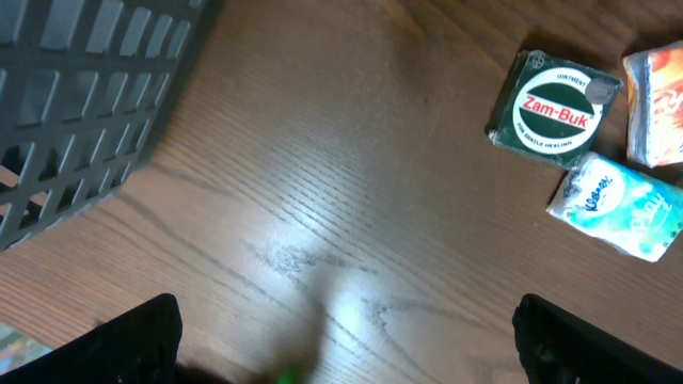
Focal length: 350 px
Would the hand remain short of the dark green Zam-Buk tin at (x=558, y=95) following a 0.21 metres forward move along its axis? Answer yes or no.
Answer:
No
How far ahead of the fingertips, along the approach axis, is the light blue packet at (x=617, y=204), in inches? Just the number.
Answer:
5.3
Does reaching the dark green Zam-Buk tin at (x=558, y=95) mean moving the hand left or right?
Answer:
right
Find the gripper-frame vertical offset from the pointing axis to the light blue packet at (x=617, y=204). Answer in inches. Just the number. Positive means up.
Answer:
-1.5
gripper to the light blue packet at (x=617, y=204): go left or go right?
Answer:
right
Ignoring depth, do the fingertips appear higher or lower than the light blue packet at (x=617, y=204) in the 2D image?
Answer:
Lower
